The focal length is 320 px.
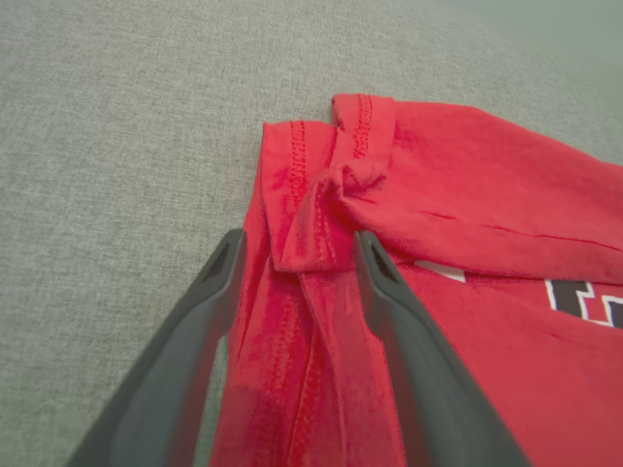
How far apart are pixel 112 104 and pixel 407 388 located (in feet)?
0.52

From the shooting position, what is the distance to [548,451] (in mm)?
119

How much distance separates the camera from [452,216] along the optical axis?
137mm

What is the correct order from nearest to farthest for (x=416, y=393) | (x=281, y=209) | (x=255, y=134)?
(x=416, y=393)
(x=281, y=209)
(x=255, y=134)

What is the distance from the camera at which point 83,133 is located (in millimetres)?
126

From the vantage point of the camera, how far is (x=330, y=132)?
0.14m

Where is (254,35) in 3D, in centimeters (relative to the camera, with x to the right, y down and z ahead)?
(-3.4, -11.8, 18.0)

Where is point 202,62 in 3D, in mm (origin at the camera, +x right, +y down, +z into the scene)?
(-58, -91, 160)

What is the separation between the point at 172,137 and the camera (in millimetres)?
136

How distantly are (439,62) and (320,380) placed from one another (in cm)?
21.8

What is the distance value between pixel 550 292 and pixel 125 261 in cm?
18.4

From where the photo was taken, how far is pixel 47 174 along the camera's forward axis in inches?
4.53

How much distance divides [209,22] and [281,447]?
0.699 feet

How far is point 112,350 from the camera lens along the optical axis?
99 mm

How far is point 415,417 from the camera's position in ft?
0.21

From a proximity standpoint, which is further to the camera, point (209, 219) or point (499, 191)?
point (499, 191)

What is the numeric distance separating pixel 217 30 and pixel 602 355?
0.25 m

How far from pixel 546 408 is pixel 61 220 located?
0.20 meters

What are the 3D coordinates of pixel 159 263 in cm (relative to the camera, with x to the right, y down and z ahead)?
(-5.6, 1.1, 11.3)

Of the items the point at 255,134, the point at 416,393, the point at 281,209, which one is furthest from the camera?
the point at 255,134

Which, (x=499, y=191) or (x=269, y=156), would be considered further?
(x=499, y=191)

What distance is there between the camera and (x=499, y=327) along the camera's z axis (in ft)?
0.44

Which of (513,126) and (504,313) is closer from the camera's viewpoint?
(504,313)
